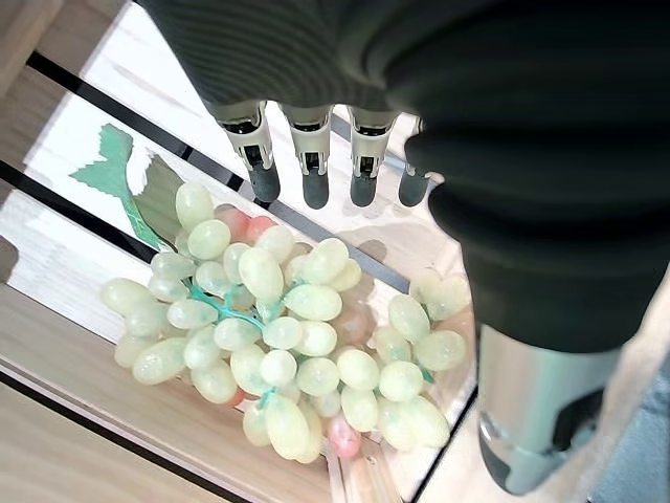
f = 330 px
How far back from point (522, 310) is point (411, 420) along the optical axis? 127 millimeters.
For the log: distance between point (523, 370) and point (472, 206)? 35 millimeters.
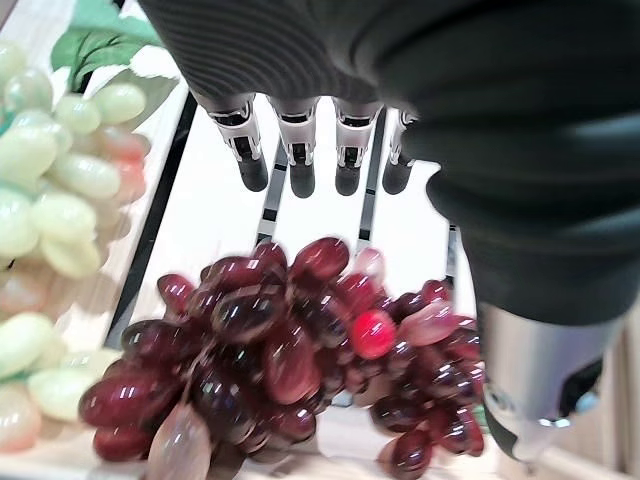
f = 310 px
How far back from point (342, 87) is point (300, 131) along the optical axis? 51 millimeters.
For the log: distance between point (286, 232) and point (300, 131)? 130 millimeters.
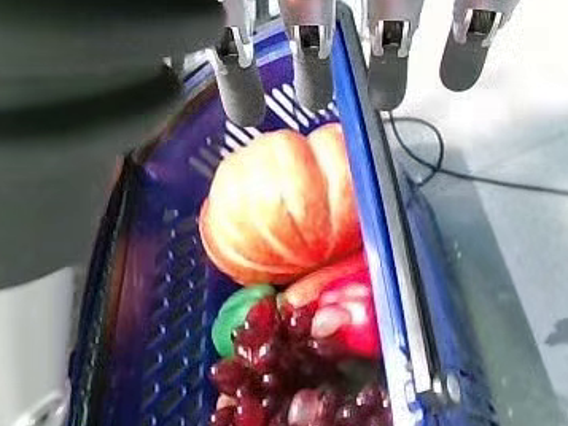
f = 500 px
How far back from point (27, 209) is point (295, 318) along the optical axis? 397 millimeters.
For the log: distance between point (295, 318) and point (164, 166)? 260 millimeters.
